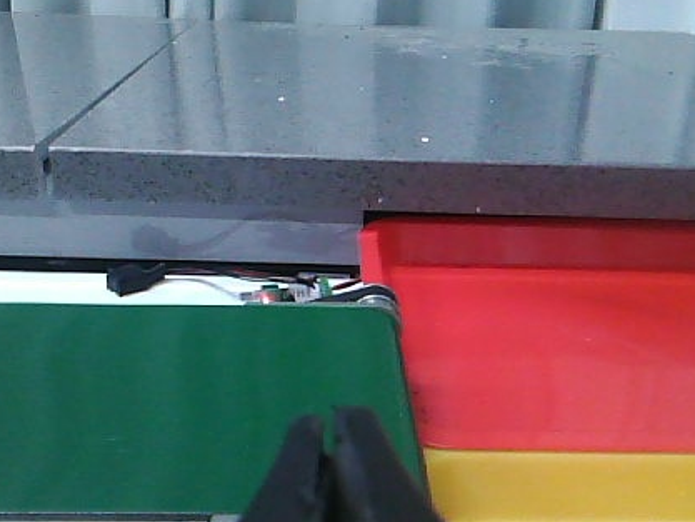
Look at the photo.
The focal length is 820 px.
- In this picture, how far from the camera is the point at <179, 336>?
1: 383 mm
2: 175 mm
3: 80 mm
- 1: 383 mm
- The point at <655, 499> and the point at <600, 237>: which one is nearer to the camera?
1: the point at <655, 499>
2: the point at <600, 237>
- 1: the point at <655, 499>
- Not the pixel distance, the real one: how far is the point at <280, 20> from the point at <179, 336>?
1: 596 mm
2: 264 mm
3: 397 mm
4: 895 mm
- 4: 895 mm
